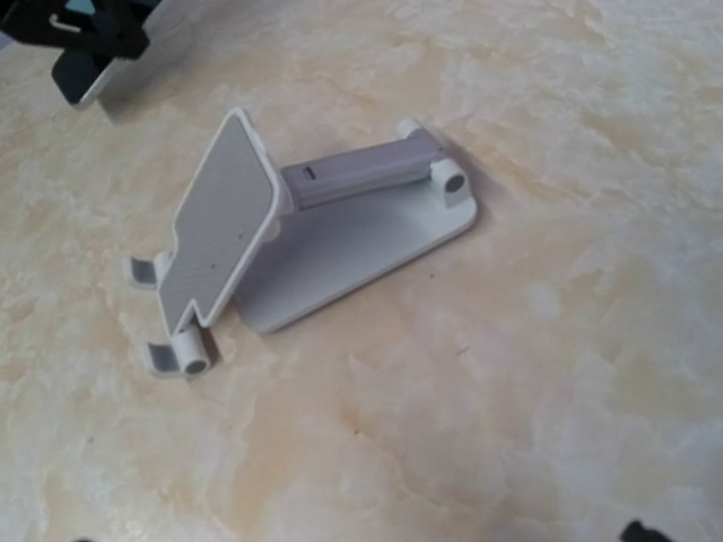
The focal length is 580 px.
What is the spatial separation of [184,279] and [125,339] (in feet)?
0.162

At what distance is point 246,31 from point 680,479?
374 millimetres

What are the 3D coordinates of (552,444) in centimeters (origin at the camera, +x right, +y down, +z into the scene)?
(6.6, 5.8, 18.4)

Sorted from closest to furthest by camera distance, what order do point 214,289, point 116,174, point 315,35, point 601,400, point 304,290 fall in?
1. point 601,400
2. point 214,289
3. point 304,290
4. point 116,174
5. point 315,35

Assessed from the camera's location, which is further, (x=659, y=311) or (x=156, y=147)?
(x=156, y=147)

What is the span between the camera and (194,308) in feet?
0.731

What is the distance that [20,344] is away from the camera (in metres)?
0.270

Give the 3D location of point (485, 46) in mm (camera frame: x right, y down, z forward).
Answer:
(74, -128, 313)

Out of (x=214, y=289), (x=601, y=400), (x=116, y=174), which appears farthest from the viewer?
(x=116, y=174)

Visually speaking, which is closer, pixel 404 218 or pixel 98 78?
pixel 404 218

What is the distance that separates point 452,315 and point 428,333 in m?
0.012

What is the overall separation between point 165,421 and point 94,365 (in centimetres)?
5.3

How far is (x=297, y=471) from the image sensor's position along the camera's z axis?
201mm

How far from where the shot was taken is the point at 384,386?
21.2 centimetres

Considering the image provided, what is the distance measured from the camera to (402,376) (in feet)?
0.696

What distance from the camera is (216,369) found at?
234 millimetres

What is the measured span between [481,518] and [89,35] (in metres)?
0.317

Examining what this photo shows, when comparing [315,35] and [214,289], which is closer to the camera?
[214,289]

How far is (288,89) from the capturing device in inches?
13.11

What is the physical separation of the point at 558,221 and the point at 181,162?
208 mm

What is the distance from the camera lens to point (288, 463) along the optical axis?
0.203m

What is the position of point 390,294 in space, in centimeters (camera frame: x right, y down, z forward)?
(1.4, 0.9, 23.4)

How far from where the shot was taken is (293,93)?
1.081ft
